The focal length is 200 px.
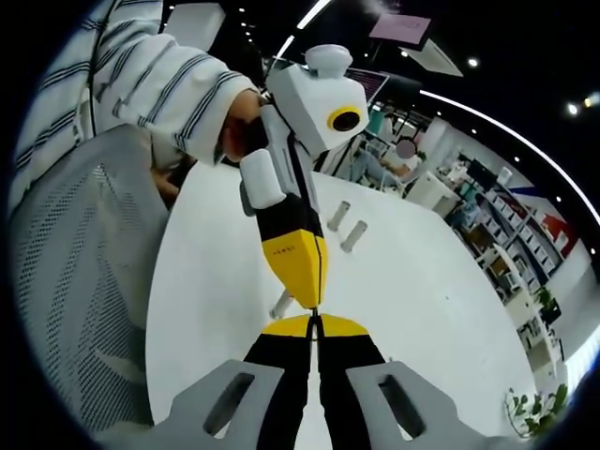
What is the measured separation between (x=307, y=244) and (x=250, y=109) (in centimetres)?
11.3

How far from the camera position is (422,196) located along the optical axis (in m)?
2.930

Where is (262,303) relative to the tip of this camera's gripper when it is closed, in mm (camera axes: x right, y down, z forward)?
(-62, 32, 102)

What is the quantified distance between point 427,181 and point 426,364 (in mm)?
3305

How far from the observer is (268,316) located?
218 mm

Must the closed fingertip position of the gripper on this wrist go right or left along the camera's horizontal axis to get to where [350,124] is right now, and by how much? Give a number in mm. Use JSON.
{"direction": "right", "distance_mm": 27}

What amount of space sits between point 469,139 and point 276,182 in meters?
6.074

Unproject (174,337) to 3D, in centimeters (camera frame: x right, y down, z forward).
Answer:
(-14.1, 11.5, 14.6)

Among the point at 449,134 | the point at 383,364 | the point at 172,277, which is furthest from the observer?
the point at 449,134

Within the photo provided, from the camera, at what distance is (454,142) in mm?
4080

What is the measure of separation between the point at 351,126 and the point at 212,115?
11.5 cm

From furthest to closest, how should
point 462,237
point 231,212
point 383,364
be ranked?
1. point 462,237
2. point 231,212
3. point 383,364

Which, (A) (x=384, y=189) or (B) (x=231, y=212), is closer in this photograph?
(B) (x=231, y=212)

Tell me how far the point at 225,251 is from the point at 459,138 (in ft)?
20.210

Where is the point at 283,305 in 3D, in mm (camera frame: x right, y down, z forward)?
(-29, 84, 201)

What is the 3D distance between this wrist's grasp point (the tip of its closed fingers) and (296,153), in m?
0.125

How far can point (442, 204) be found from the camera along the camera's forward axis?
313.7cm

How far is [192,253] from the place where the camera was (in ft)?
0.766

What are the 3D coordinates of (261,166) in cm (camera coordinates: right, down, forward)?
(-2.7, -3.3, 10.2)

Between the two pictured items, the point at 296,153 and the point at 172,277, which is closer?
the point at 296,153

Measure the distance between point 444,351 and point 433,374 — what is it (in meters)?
0.070

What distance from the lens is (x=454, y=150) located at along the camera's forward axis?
4.092 metres

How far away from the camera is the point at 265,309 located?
0.223 meters

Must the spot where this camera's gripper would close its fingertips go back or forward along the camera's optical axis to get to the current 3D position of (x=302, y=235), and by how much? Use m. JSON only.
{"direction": "back", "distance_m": 0.022}

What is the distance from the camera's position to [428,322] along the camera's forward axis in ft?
1.012

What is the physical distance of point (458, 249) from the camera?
717 millimetres
